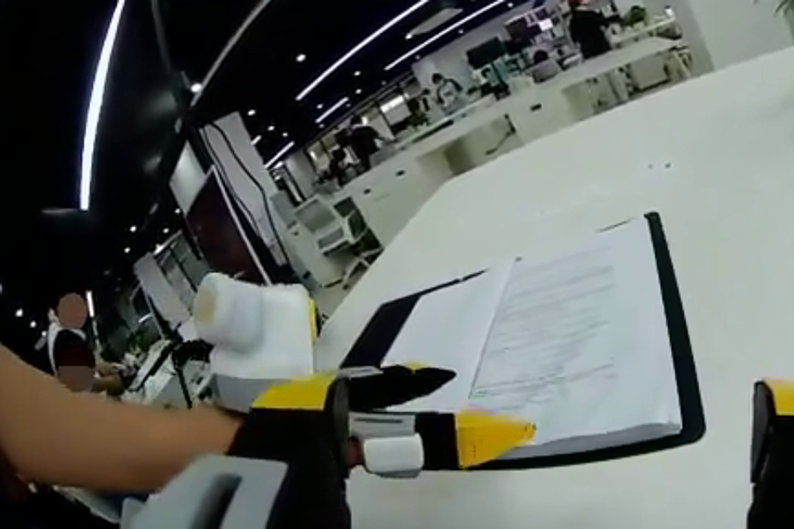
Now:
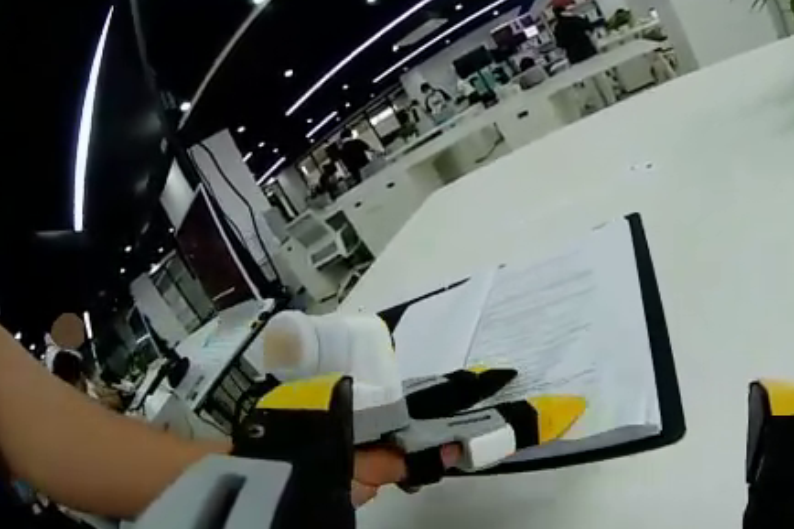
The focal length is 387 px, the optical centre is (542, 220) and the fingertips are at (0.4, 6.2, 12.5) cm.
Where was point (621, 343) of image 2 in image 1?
[641, 340]
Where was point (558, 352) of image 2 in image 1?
[578, 346]
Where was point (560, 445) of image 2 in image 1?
[576, 442]
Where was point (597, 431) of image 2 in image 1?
[615, 428]
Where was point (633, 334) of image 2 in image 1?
[653, 331]
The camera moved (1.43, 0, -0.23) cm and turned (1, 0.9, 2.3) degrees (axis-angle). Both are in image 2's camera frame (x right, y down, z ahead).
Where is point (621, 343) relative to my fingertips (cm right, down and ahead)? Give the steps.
Match in image 1: (641, 340)
Lens distortion: too large to triangulate
Estimated depth ≈ 29.3 cm
Right of the camera ≈ 6.3 cm
Down from the camera ≈ 9.8 cm
Offset = (right, down, depth) − fingertips = (6.3, 9.8, 29.3) − (0.4, 6.2, 12.5) = (5.9, 3.6, 16.8) cm
Between the fingers? no
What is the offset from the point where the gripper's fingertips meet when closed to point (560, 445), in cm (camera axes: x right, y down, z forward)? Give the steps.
Match in image 1: (576, 442)
Lens distortion: too large to triangulate
Estimated depth ≈ 23.5 cm
Right of the camera ≈ 1.2 cm
Down from the camera ≈ 15.6 cm
Offset = (right, down, depth) − fingertips = (1.2, 15.6, 23.5) − (0.4, 6.2, 12.5) = (0.8, 9.4, 11.0) cm
Between the fingers? no
